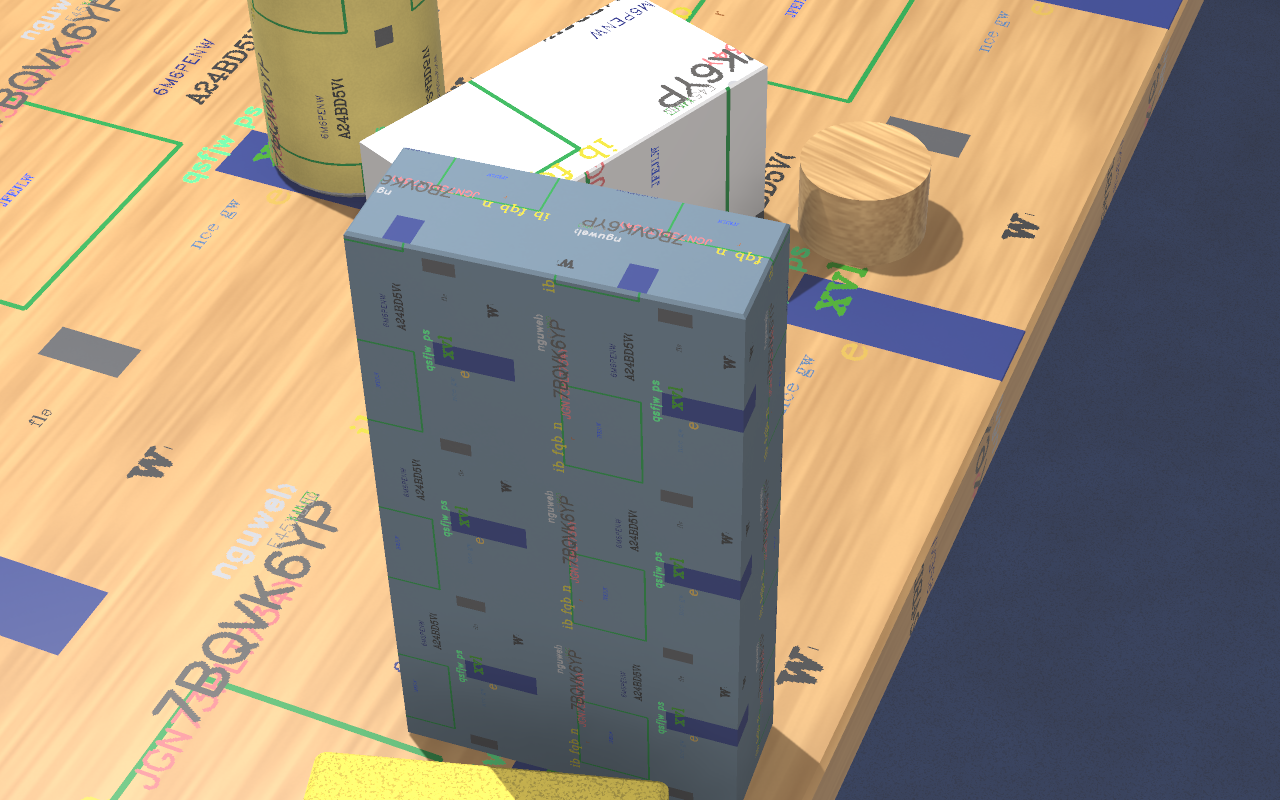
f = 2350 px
closer to camera (the cylinder at (863, 193) vs point (383, 300)):
Point (383, 300).
direct distance point (24, 677)–the box at (576, 466):
8.3 inches.
farther of the box at (576, 466) and point (274, 37):
Point (274, 37).
point (24, 677)-point (1147, 612) closer to camera:
Point (24, 677).
dist point (1128, 594) to the cylinder at (863, 193):
34.9 inches.
foreground pick, point (1128, 594) vs point (172, 198):
Point (172, 198).
point (1087, 447) camera distance:
68.2 inches.
range point (383, 300) to point (1147, 612):
45.1 inches.
